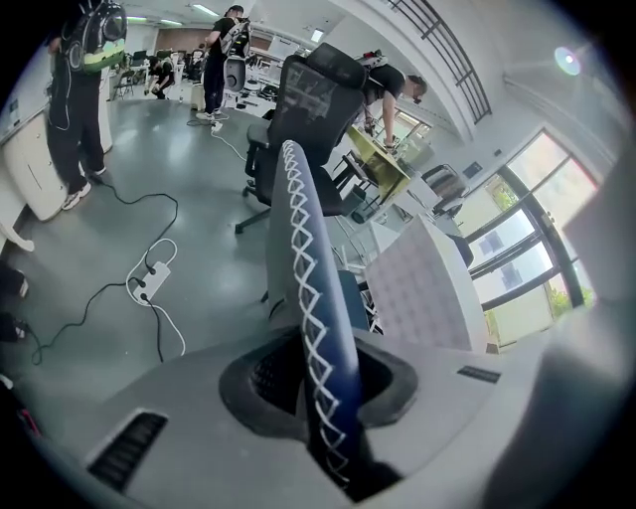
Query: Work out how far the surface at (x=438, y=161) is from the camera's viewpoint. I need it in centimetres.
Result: 308.5
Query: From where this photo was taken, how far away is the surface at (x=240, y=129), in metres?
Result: 1.612
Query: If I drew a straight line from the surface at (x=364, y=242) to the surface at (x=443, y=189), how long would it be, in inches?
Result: 120.0
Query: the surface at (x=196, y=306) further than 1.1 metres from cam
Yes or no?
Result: no
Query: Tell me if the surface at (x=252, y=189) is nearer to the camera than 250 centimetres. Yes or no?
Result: yes
